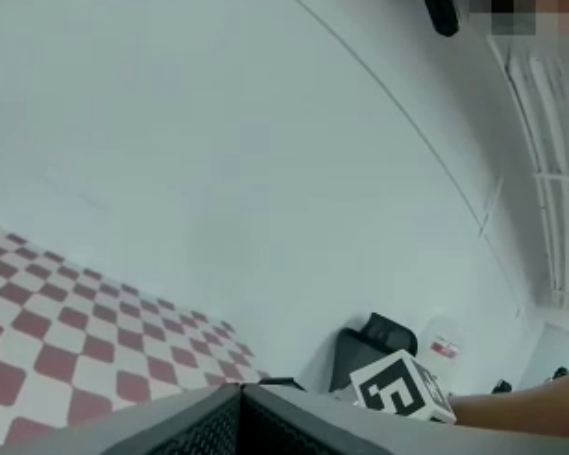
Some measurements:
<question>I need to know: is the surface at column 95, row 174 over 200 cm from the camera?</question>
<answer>no</answer>
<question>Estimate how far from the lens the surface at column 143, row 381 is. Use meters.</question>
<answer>about 0.422 m</answer>
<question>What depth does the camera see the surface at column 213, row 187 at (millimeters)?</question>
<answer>about 988 mm</answer>
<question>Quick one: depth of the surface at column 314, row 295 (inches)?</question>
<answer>about 51.1 in</answer>
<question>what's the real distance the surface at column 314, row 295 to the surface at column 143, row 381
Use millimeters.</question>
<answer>about 963 mm</answer>
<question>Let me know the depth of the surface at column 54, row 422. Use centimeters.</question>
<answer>about 22.4 cm</answer>
